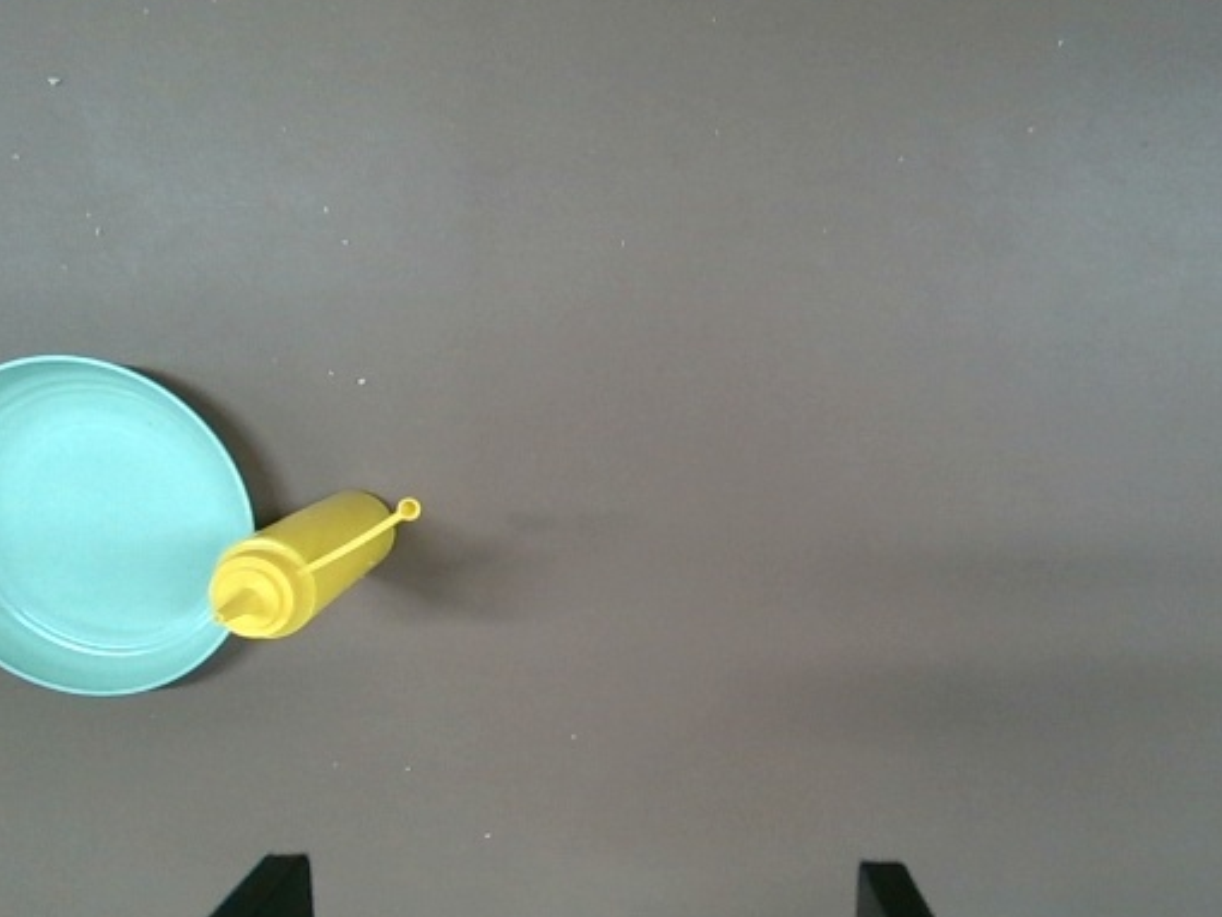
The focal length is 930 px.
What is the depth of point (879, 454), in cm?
54.7
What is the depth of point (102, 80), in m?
0.500
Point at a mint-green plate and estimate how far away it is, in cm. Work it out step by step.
Location: (75, 505)
Edge pixels: (31, 680), (115, 366)
Size in pixels = √((115 − 31)² + (680 − 366)²) = 325 px
Real size ≈ 19.6 cm
Distance = focal length × real size ÷ size in pixels = 930 × 19.6 ÷ 325 = 56.1 cm
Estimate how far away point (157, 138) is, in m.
0.506
